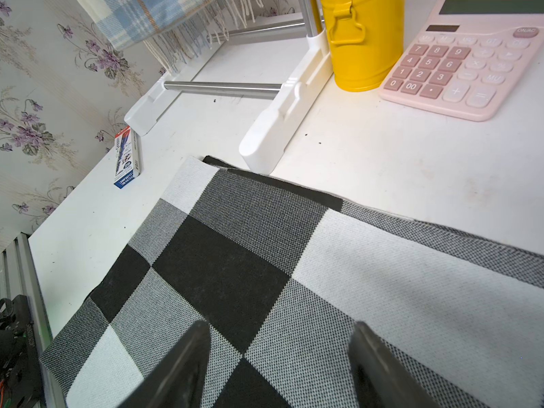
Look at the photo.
[request] Tell me whether the spot at pixel column 278, row 389 is closer to the camera than the spot at pixel column 63, row 206.
[reply] Yep.
[request] Checking: how far is the spot at pixel column 99, row 267 from my camera right now, in inches?
[reply] From the lens, the spot at pixel column 99, row 267 is about 13.7in away.
[request] How do the spot at pixel column 107, row 136 and the spot at pixel column 368, row 269 compare, which is closer to the camera?
[reply] Of the spot at pixel column 107, row 136 and the spot at pixel column 368, row 269, nearest the camera position is the spot at pixel column 368, row 269.
[request] The spot at pixel column 190, row 269 is further than the spot at pixel column 284, row 337 by how much, in inches?
[reply] Measured from the camera, the spot at pixel column 190, row 269 sits behind the spot at pixel column 284, row 337 by 2.9in.
[request] Let me check the distance from the spot at pixel column 278, row 389 to the spot at pixel column 63, row 206. Report lengths in inches.
[reply] The spot at pixel column 278, row 389 and the spot at pixel column 63, row 206 sit about 22.7in from each other.
